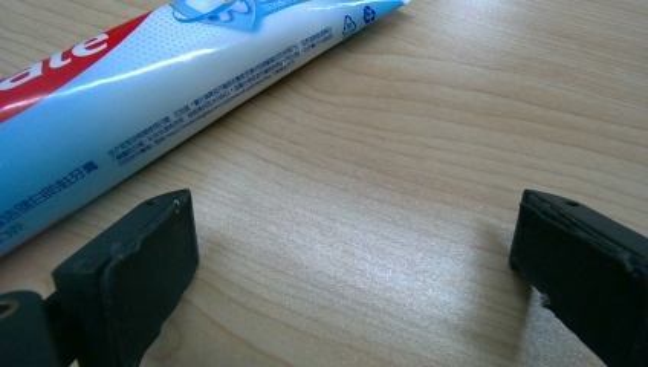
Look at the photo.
Give me the depth of the surface at [584, 178]. Measure in cm. Round it.
=> roughly 11cm
What's nearer the camera in this picture, the surface at [138, 295] or the surface at [581, 124]?
=> the surface at [138, 295]
Estimate how far from the lens the surface at [488, 250] is. Measure in cm. Round it.
=> roughly 10cm
What's the depth of the surface at [58, 253] in this frame? Measure in cm. Round it.
=> roughly 10cm
Estimate the true distance between the surface at [58, 253] and the surface at [581, 124]. Measure in cm. Round it.
=> roughly 18cm
Measure the surface at [584, 178] to the surface at [329, 201], straight line. Measure in cm. Round it.
=> roughly 9cm
How much distance lies between the surface at [138, 295] and the surface at [251, 207], point to point? Measure in cm. Round it.
=> roughly 5cm
Can you tell how far the surface at [329, 201] is from the camera? Measure in cm. Round it.
=> roughly 11cm
